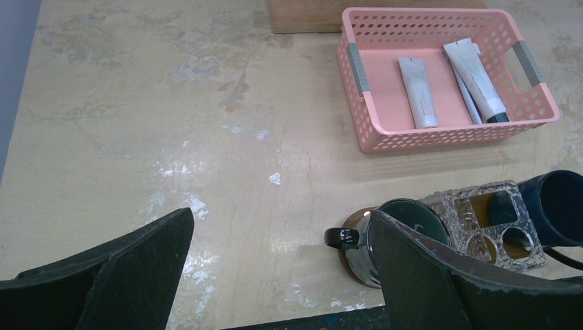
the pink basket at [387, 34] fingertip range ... 44.8 centimetres.
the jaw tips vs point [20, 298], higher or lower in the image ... Higher.
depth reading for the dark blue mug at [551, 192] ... 38.2 centimetres.
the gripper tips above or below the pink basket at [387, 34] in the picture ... Below.
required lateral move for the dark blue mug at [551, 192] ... Right.
